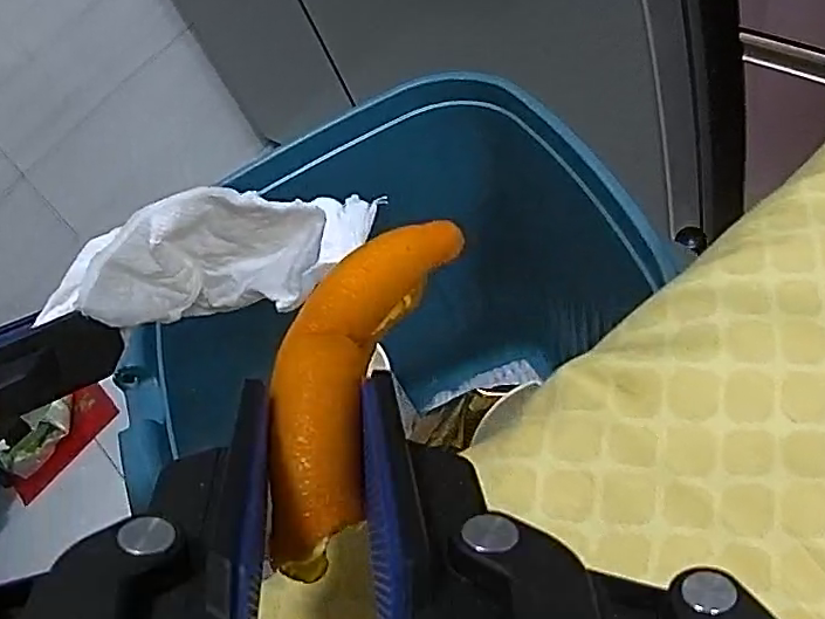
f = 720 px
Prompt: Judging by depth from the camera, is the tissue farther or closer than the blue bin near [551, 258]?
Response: closer

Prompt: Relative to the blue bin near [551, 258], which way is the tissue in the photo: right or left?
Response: left

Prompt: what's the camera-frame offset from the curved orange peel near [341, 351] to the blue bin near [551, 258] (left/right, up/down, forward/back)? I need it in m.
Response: right: 0.107 meters, up: 0.007 meters, forward: 0.194 meters

